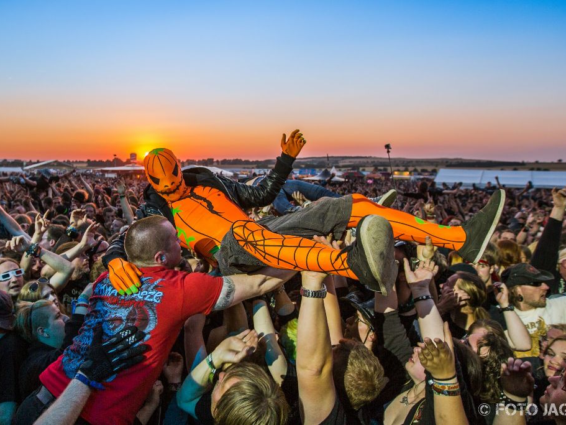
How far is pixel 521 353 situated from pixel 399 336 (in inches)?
50.0

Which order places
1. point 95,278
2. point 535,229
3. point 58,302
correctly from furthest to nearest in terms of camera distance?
point 535,229
point 95,278
point 58,302

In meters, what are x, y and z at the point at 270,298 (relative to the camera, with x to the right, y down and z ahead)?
(-0.12, 0.85, 3.43)

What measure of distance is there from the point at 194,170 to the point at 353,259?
2.01 m

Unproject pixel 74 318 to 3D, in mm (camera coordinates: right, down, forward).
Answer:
(-1519, 776, 2565)

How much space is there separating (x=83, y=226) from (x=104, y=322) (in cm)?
360

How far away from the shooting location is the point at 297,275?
13.4 feet

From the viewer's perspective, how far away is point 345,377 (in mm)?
2197

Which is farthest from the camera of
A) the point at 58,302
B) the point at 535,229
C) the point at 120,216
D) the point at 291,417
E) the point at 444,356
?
the point at 120,216

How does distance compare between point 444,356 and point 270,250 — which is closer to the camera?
point 444,356

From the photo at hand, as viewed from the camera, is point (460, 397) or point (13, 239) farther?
point (13, 239)

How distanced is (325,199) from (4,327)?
100 inches

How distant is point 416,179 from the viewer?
40929 mm

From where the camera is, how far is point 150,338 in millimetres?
2072

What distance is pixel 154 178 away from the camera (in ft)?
10.1

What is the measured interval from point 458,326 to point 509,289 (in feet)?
2.21

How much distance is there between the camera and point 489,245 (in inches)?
185

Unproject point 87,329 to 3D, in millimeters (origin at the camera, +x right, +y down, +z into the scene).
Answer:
(-1194, 713, 2144)

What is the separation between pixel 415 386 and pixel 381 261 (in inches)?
35.7

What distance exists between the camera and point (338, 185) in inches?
1064

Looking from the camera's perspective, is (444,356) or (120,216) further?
(120,216)

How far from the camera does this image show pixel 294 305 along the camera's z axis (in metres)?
3.21

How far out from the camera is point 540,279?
333 cm
